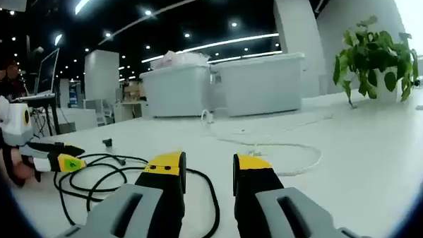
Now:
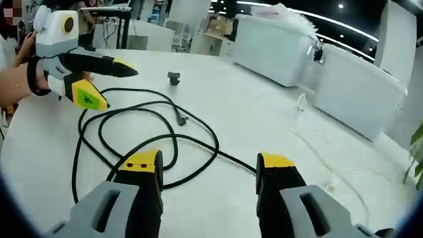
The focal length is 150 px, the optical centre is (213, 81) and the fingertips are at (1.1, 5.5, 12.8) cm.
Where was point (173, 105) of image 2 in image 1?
[112, 156]
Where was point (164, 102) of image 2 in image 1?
[105, 157]
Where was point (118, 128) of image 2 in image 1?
[82, 178]
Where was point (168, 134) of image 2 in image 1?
[114, 171]
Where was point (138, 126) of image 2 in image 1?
[93, 174]
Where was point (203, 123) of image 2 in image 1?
[137, 158]
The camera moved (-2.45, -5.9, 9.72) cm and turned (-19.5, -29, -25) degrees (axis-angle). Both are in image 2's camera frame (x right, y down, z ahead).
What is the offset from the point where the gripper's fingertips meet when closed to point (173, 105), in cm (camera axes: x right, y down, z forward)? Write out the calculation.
Same point in image 1: (112, 156)
Lens distortion: too large to triangulate
Estimated depth ≈ 26.3 cm
Right of the camera ≈ -7.2 cm
Down from the camera ≈ 4.3 cm
From the fingertips = (right, down, depth) − fingertips = (-7.2, 4.3, 26.3) − (1.1, 5.5, 12.8) = (-8.3, -1.2, 13.5) cm
Would the fingertips close on that exact spot? no
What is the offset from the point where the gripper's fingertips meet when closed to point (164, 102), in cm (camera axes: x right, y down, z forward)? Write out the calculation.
Same point in image 1: (105, 157)
Lens distortion: too large to triangulate
Estimated depth ≈ 26.5 cm
Right of the camera ≈ -9.1 cm
Down from the camera ≈ 3.8 cm
From the fingertips = (right, down, depth) − fingertips = (-9.1, 3.8, 26.5) − (1.1, 5.5, 12.8) = (-10.2, -1.7, 13.7) cm
Would the fingertips close on that exact spot? no
